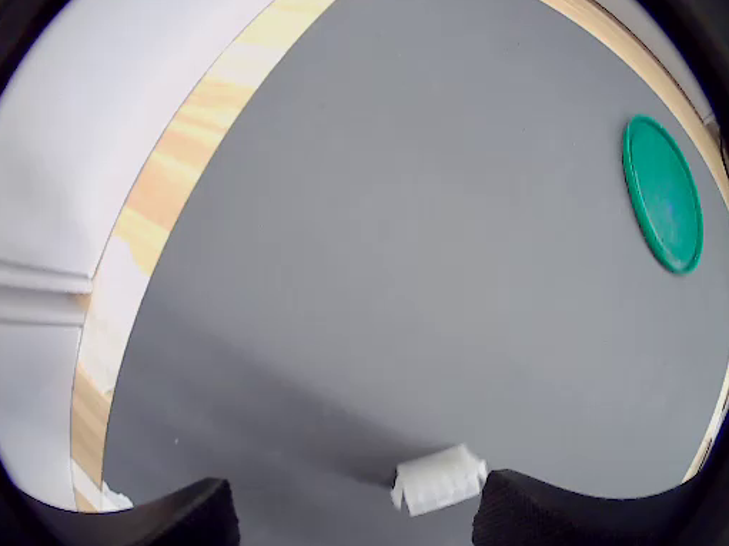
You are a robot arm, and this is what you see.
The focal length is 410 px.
### The tiny white plastic terminal at pixel [441, 479] is how far from the camera? Use centimetres. Reply in plain English.
The depth is 10.4 centimeters.

### What's the depth to pixel [471, 106]? Use centimetres. Reply in plain English.
Maybe 13.9 centimeters.

### What distance is pixel [512, 263] from the camera at? Use centimetres. Reply in plain English.
Pixel [512, 263] sits about 13.1 centimeters away.

### What's the camera depth reading for pixel [595, 352]? Use centimetres. Reply in plain English.
About 12.6 centimeters.

